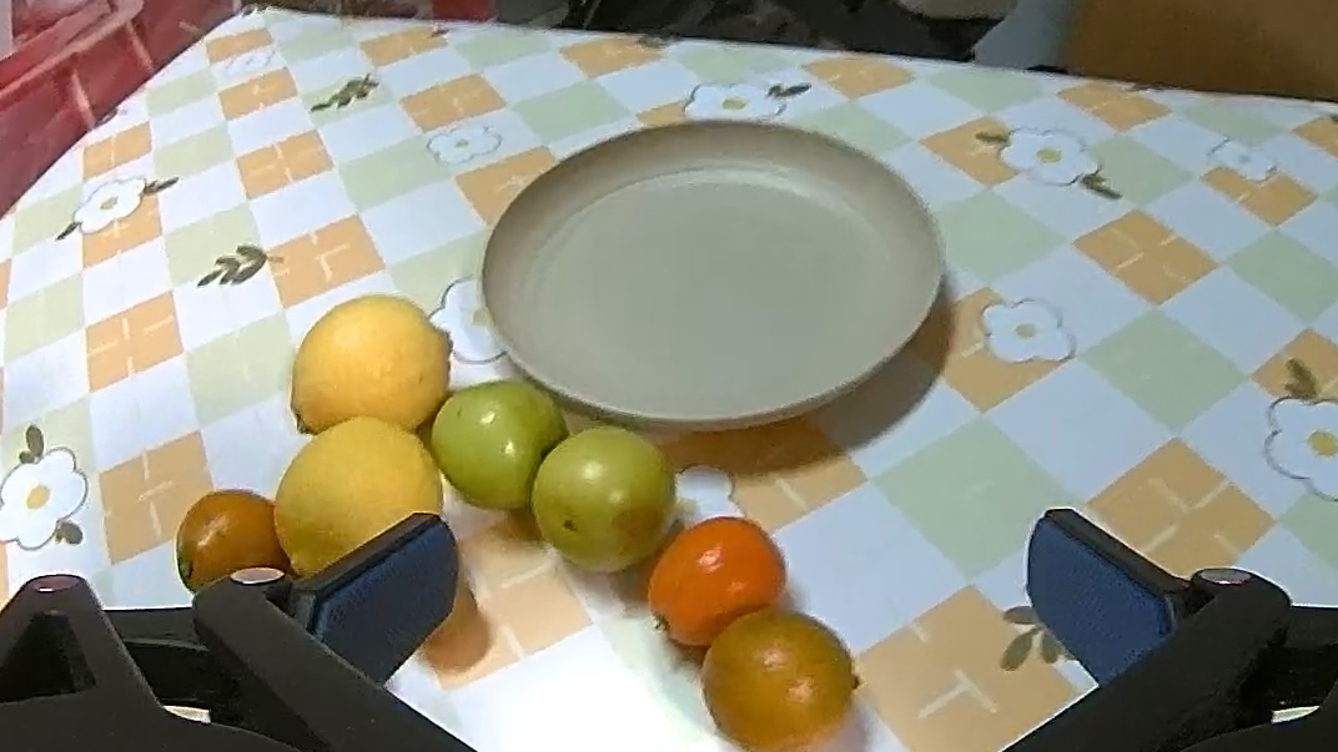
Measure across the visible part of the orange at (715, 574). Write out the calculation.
Actual size: about 4.3 cm
Edge pixels: (654, 614), (770, 540)
Size in the image = sqrt((770 - 654)^2 + (614 - 540)^2) = 138 px
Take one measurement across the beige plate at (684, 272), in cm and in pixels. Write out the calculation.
Actual size: about 19.5 cm
Edge pixels: (482, 275), (941, 275)
Size in the image = 941 - 482 = 459 px
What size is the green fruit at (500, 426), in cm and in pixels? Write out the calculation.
Actual size: about 4.6 cm
Edge pixels: (462, 497), (525, 381)
Size in the image = sqrt((525 - 462)^2 + (497 - 381)^2) = 132 px
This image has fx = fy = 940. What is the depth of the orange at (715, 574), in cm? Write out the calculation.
Distance = focal length * actual size / size in the image = 940 * 4.3 / 138 = 29.3 cm
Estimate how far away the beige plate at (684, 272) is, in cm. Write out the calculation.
Distance = focal length * actual size / size in the image = 940 * 19.5 / 459 = 39.9 cm
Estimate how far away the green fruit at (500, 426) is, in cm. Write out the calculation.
Distance = focal length * actual size / size in the image = 940 * 4.6 / 132 = 32.8 cm
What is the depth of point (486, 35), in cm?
61.6
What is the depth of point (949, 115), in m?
0.519
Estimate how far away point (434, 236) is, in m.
0.447
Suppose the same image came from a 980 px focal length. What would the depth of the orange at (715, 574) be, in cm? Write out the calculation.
Distance = focal length * actual size / size in the image = 980 * 4.3 / 138 = 30.5 cm
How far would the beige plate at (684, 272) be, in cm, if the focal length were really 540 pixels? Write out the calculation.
Distance = focal length * actual size / size in the image = 540 * 19.5 / 459 = 22.9 cm
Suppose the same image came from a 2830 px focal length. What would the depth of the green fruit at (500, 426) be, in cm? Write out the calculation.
Distance = focal length * actual size / size in the image = 2830 * 4.6 / 132 = 98.6 cm
